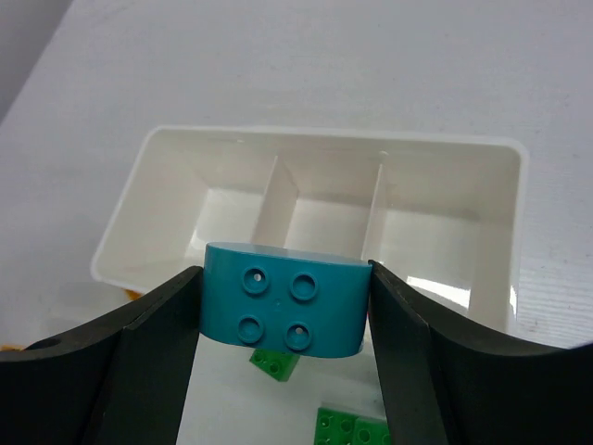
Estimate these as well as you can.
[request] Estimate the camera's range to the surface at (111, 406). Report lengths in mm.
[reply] Roughly 74 millimeters from the viewpoint.
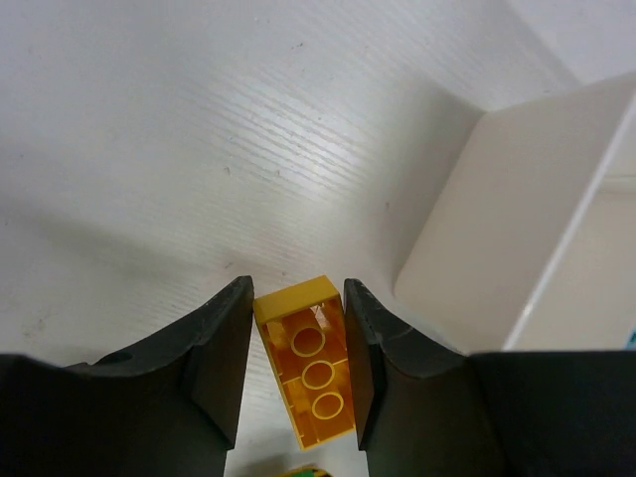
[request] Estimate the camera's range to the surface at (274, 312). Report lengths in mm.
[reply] Roughly 139 millimeters from the viewpoint.
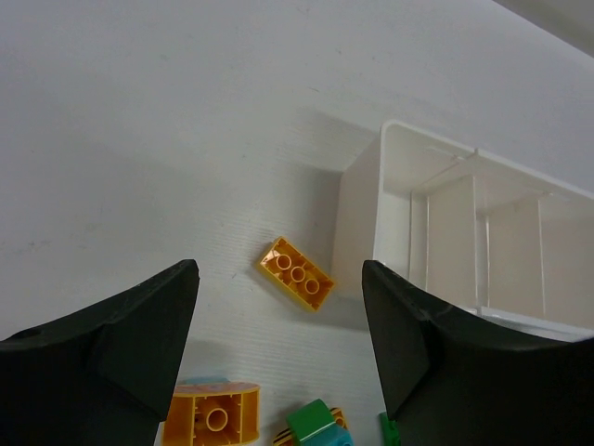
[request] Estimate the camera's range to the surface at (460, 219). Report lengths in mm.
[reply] Roughly 346 millimeters from the viewpoint.
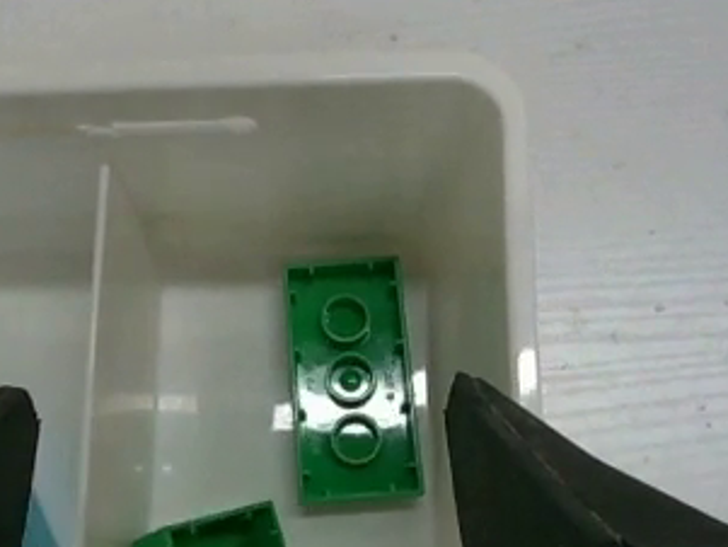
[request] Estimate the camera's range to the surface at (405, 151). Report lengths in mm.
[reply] Roughly 215 millimeters from the viewpoint.
